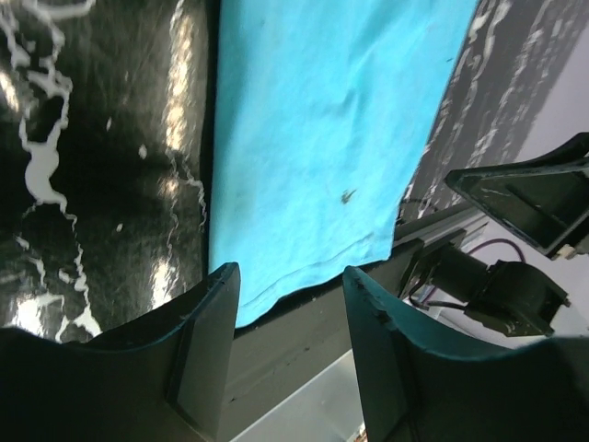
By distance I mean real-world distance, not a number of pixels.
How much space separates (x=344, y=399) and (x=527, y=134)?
0.546 m

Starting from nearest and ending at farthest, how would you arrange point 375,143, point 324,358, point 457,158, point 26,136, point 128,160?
point 26,136 → point 128,160 → point 375,143 → point 324,358 → point 457,158

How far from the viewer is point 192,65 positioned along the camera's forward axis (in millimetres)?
124

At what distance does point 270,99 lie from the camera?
150mm

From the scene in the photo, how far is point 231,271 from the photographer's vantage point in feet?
0.418

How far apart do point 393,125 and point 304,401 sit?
301 mm

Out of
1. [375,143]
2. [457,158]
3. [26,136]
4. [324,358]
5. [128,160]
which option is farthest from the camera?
[457,158]

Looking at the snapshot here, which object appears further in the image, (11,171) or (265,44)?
(265,44)

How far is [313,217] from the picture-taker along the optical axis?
0.219m

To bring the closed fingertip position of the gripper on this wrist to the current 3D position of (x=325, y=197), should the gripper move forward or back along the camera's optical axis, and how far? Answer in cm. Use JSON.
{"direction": "forward", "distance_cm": 6.9}

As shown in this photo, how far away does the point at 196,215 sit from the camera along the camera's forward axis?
0.517 feet

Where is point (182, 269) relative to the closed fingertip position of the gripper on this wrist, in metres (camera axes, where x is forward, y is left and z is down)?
(0.018, 0.051, 0.002)

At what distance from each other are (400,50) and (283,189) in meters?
0.104

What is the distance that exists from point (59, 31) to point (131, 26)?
19mm

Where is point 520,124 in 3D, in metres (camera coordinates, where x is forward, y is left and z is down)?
(0.545, -0.345, -0.153)

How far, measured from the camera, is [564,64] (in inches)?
22.82

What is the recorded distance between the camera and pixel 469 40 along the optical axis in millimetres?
276

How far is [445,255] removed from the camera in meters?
0.494

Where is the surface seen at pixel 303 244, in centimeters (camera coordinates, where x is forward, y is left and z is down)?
(22.5, -0.5, 1.3)

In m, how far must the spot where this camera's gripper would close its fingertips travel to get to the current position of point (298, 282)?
0.100

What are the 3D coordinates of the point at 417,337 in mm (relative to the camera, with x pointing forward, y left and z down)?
(72, -25, 23)

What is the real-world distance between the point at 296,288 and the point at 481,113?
29.0cm

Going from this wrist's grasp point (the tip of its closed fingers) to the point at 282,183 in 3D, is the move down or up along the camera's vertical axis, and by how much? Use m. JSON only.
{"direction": "up", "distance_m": 0.040}

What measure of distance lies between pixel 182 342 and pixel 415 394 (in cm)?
4.7

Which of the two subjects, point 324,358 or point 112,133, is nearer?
point 112,133

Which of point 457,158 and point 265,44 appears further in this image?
point 457,158

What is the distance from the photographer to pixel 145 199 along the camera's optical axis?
0.135 metres
